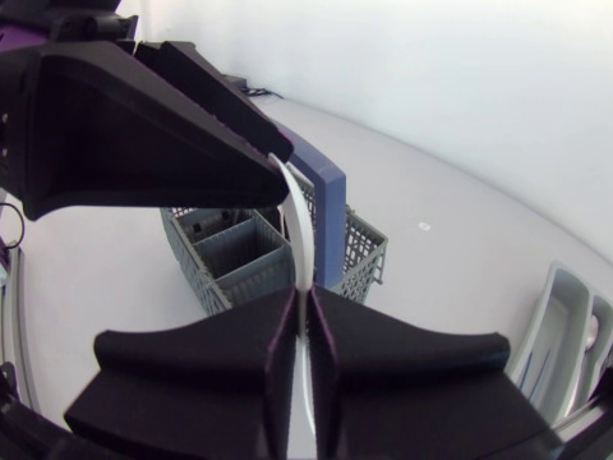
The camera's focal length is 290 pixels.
Q1. Is the surface at (313, 115) or is the surface at (512, 130) the farther one from the camera?
A1. surface at (313, 115)

Q2. camera distance: the surface at (393, 211) less than the surface at (342, 27)? Write 1 for yes and 0 for no.
A2. 1

Q3. How far do you reckon the surface at (358, 277) is from the surface at (65, 247), in m?
A3. 0.484

Q4. Tell me whether the surface at (65, 247) is closer to the camera than the surface at (313, 9). Write 1 for yes and 0 for no.
A4. 1

Q5. Guess how far the surface at (358, 277) is from the lens. Use m.
A5. 0.249

Q6. Please give distance of the surface at (393, 211) from the surface at (512, 130). Use m.
A6. 0.341

Q7. The surface at (313, 9) from the surface at (342, 27), distance, in m?
A7. 0.130

